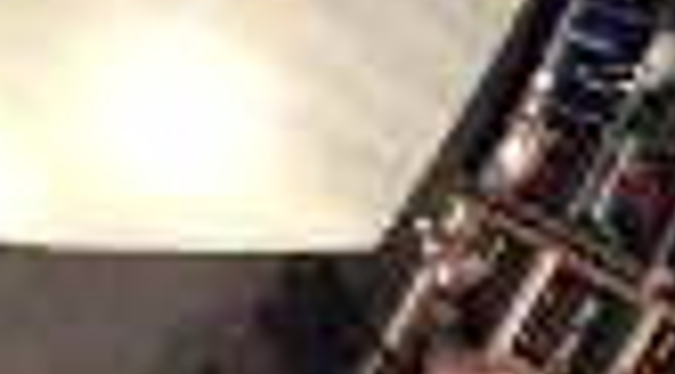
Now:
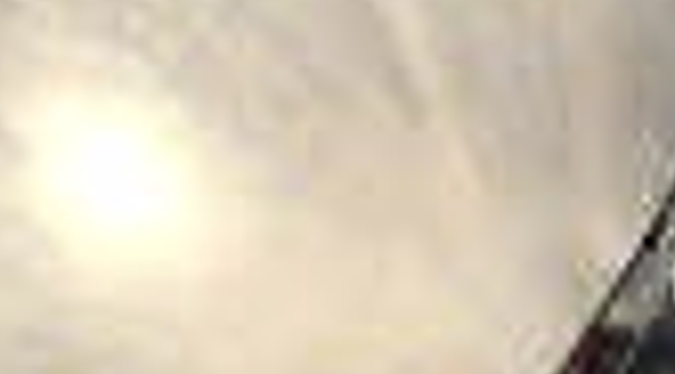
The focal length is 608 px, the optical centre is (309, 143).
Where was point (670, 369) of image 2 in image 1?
out of view
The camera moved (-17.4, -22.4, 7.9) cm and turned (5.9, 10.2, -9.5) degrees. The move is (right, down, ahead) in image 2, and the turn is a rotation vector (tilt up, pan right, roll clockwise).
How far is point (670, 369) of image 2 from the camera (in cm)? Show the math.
In image 1: out of view, so can't triangulate
Depth by eye ≈ 165.3 cm
